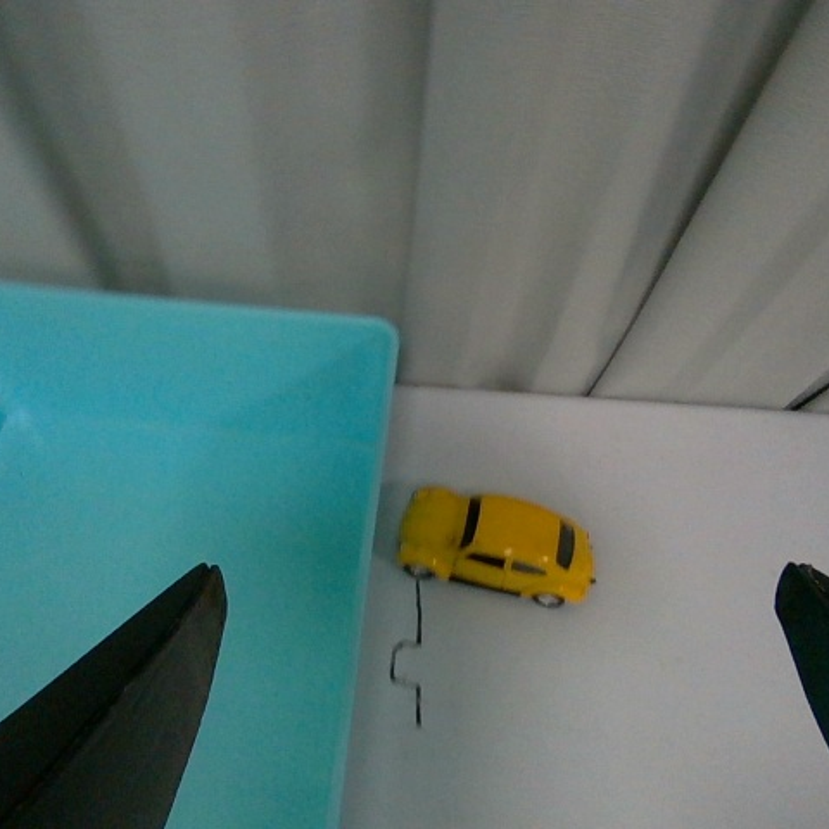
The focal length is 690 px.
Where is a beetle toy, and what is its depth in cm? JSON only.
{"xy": [498, 546], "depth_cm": 34.4}
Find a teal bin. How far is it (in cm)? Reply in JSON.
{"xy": [370, 363], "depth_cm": 35.5}
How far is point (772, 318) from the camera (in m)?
0.368
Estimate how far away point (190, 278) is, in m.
0.364
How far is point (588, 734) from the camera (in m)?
0.337
